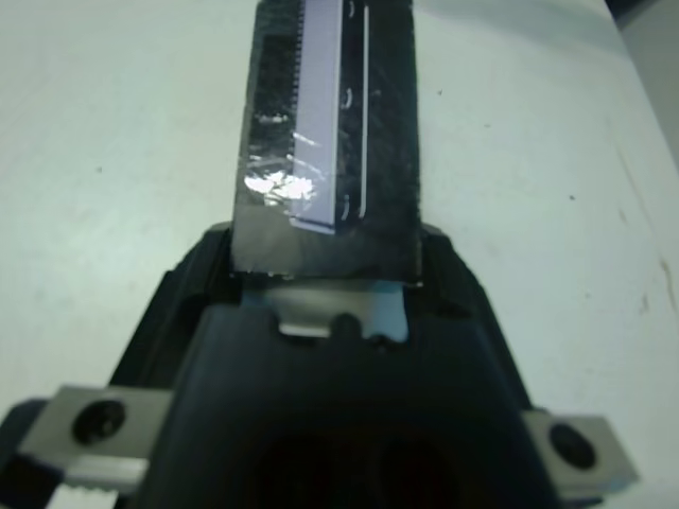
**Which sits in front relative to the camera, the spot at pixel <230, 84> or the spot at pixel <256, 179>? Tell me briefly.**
The nearer one is the spot at pixel <256, 179>.

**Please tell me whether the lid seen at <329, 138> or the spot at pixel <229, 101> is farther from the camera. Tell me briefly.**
It would be the spot at pixel <229, 101>.

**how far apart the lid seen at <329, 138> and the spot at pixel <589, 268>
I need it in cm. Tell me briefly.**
~14.8 cm

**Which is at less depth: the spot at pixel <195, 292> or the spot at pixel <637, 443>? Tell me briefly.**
The spot at pixel <195, 292> is closer to the camera.

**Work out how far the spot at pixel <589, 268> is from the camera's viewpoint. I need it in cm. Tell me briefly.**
I'd say 15.3 cm.

